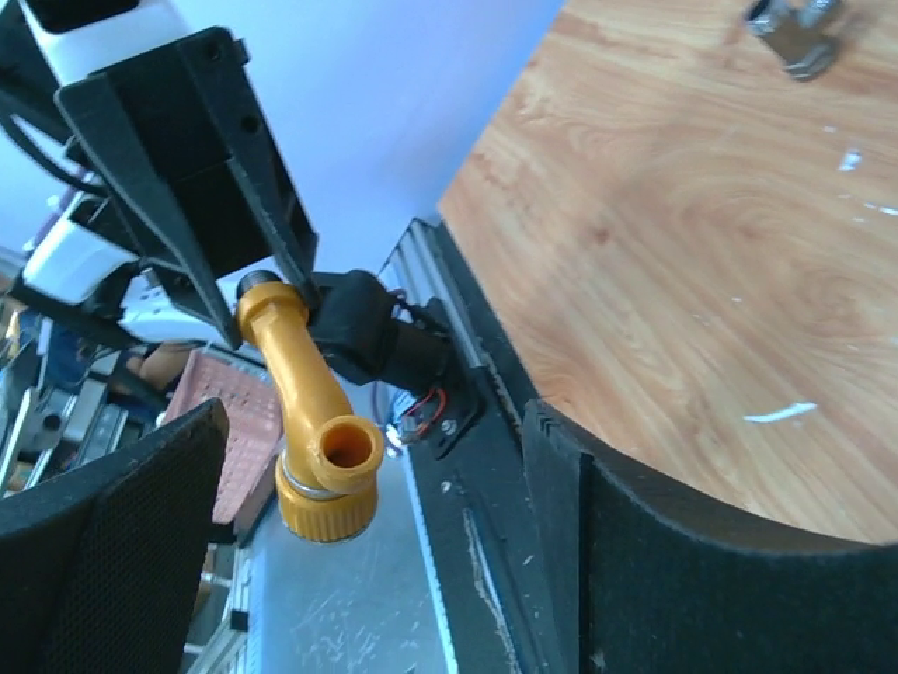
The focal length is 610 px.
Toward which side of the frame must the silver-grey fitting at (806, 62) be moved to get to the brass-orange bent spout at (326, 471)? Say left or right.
Left.
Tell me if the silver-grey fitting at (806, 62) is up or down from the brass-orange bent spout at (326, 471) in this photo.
Up.
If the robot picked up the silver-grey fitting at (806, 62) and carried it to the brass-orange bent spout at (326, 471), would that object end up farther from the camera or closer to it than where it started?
Closer.
